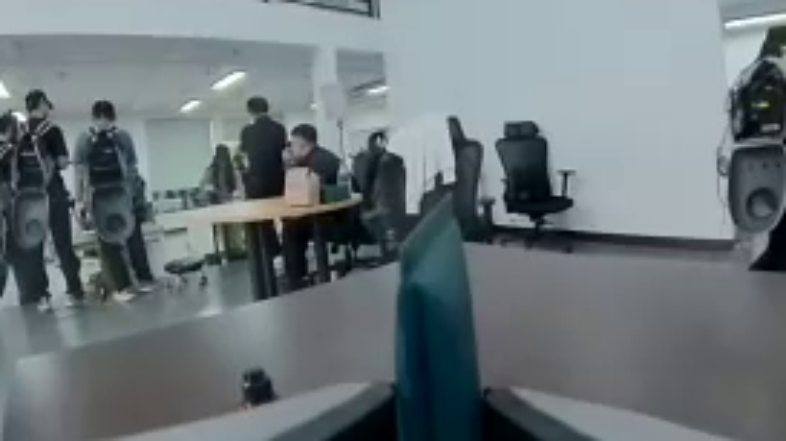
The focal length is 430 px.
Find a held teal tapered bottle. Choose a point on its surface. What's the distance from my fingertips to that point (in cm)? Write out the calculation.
Where the fingertips would meet: pixel (418, 376), depth: about 10.7 cm
Held teal tapered bottle: pixel (436, 384), depth: about 9.5 cm
Forward = object depth - fingertip depth = 9.5 - 10.7 = -1.2 cm
Right of the fingertips: about 0.5 cm
Down from the fingertips: about -0.4 cm
Total distance = sqrt(forward^2 + right^2 + down^2) = sqrt((-1.2)^2 + 0.5^2 + (-0.4)^2) = 1.4 cm
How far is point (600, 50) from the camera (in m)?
3.54
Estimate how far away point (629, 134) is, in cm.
346.9
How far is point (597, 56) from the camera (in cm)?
356.3
